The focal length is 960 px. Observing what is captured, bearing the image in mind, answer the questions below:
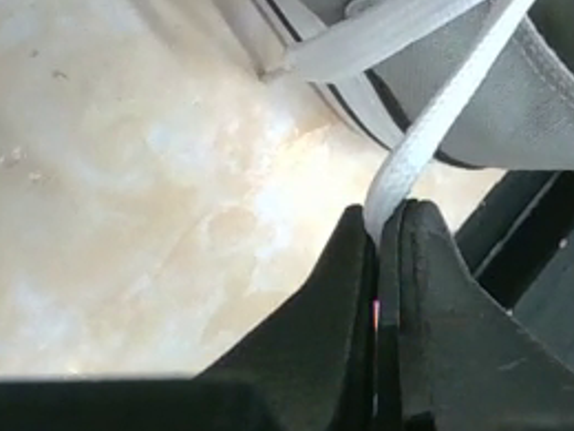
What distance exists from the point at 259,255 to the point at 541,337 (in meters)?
0.127

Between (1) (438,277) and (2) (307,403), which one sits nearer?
(2) (307,403)

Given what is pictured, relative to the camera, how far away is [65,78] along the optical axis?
0.616 feet

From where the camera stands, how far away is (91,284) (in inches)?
8.16

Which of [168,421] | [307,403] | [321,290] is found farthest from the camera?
[321,290]

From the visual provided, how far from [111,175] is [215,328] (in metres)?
0.050

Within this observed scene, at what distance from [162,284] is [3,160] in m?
0.048

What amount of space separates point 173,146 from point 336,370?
12.9cm

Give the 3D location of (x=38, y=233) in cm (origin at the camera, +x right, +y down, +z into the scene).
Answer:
(-4.8, 0.3, 19.6)

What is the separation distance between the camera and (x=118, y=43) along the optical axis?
0.628 ft

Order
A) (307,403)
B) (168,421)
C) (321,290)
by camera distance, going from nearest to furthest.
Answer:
(168,421) < (307,403) < (321,290)

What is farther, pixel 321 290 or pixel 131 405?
pixel 321 290

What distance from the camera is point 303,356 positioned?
0.088m

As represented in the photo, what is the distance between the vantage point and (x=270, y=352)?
0.091 metres

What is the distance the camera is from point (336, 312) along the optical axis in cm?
10.0

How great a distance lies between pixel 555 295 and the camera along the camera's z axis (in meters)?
0.315

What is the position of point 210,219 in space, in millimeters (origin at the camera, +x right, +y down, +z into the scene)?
(-16, 1, 220)

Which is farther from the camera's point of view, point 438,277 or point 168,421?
point 438,277

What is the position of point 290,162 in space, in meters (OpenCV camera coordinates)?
(0.001, -0.013, 0.229)

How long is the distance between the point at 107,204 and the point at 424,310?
0.115m

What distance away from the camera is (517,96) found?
172 millimetres

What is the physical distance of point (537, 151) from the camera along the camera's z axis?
0.185m

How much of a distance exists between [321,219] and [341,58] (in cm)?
9.7
